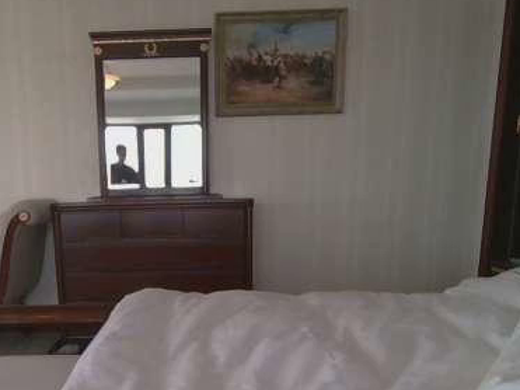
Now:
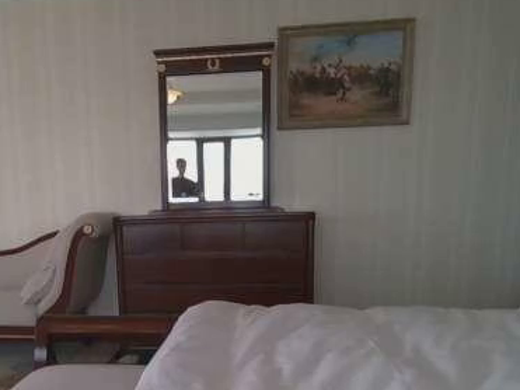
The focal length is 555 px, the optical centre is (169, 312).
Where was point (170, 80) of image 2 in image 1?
[107, 64]
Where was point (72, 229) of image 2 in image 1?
[7, 216]
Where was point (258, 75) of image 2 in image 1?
[196, 61]
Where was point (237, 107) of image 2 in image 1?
[175, 93]
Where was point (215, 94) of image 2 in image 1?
[152, 79]
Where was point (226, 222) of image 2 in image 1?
[167, 209]
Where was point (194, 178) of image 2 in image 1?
[134, 165]
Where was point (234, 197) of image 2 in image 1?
[175, 183]
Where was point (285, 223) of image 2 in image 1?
[224, 210]
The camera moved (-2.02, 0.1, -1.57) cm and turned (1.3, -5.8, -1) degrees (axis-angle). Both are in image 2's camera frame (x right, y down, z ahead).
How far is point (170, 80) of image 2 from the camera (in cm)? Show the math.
Same point in image 1: (107, 64)
Lens distortion: small
Corrected for the turn = (107, 64) rotated by (-1.3, 5.8, 1) degrees = (168, 80)
Disparity in x = 168 - 170 = -2 px, too small to triangulate
Estimated depth ≈ 348.0 cm
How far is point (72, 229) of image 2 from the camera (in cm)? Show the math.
Same point in image 1: (7, 216)
Lens distortion: small
Corrected for the turn = (7, 216) rotated by (-1.3, 5.8, 1) degrees = (68, 229)
Disparity in x = 68 - 72 = -4 px, too small to triangulate
Estimated depth ≈ 305.2 cm
